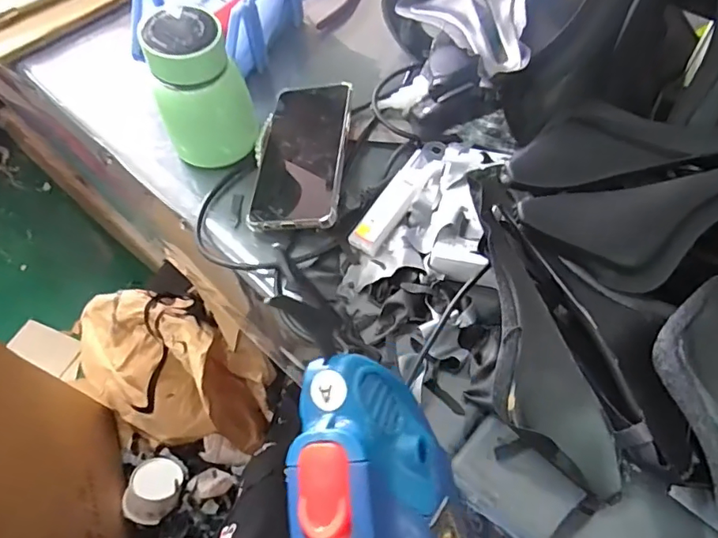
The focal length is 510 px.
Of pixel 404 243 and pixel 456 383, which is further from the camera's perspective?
pixel 404 243

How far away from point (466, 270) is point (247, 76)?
34.3 centimetres

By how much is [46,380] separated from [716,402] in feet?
3.01

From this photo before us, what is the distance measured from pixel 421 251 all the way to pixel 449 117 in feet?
0.42

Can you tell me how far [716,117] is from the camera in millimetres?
388

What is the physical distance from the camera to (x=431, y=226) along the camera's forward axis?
0.42m

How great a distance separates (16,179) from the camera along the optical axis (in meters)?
1.71

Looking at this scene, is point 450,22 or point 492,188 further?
point 450,22

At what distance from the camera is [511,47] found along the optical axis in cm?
42.4

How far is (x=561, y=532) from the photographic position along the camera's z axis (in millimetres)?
324

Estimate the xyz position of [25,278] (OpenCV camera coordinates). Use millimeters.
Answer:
(-960, 29, 1508)

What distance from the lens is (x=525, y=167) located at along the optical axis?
1.245ft

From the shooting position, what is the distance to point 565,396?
335mm

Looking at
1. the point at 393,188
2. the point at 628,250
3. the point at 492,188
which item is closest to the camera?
the point at 628,250

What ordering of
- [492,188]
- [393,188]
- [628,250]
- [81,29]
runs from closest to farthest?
[628,250] → [492,188] → [393,188] → [81,29]

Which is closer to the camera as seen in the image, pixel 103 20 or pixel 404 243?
pixel 404 243

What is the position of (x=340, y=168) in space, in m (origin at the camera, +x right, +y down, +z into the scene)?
(-0.015, -0.087, 0.448)

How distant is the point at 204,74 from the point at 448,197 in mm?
222

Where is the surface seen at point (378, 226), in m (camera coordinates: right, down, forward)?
(0.017, -0.035, 0.430)

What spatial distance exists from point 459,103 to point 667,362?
0.27 m

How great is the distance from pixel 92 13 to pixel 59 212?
117.7cm

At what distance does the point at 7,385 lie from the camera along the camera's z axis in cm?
79.5

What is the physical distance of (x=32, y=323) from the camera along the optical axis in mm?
1337
